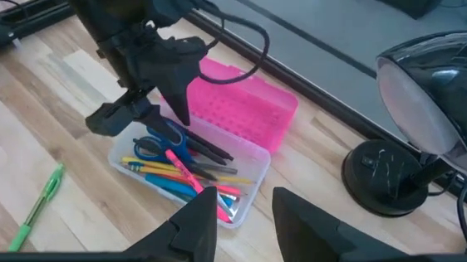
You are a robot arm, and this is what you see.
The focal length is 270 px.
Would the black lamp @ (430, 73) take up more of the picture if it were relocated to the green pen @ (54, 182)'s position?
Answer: No.
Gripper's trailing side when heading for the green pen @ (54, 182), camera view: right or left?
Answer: Right.
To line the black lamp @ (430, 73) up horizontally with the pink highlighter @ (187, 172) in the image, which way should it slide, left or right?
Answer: Left.
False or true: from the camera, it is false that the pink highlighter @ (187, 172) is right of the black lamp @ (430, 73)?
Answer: True.
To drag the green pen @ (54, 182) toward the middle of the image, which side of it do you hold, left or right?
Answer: Right.
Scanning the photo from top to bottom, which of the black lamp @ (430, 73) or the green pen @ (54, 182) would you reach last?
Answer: The green pen.
